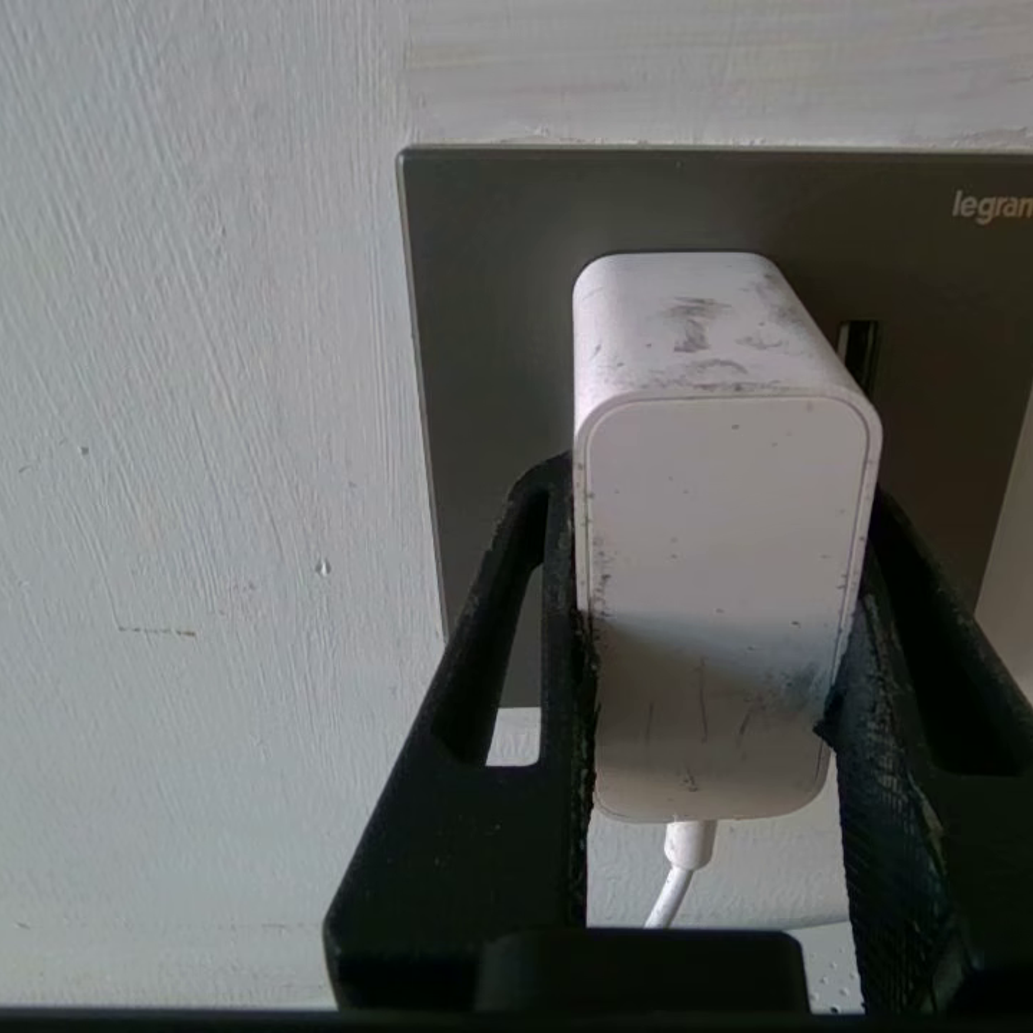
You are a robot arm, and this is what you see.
For the adapter, is its width over 2 inches? (Y/N) -> N
How far is the dark grey wall socket from me, looking through this camera? Tell me briefly. -> That's 4.9 inches.
Need to know how long the adapter is before moving on. Tell me briefly. -> Roughly 2.9 inches at its longest.
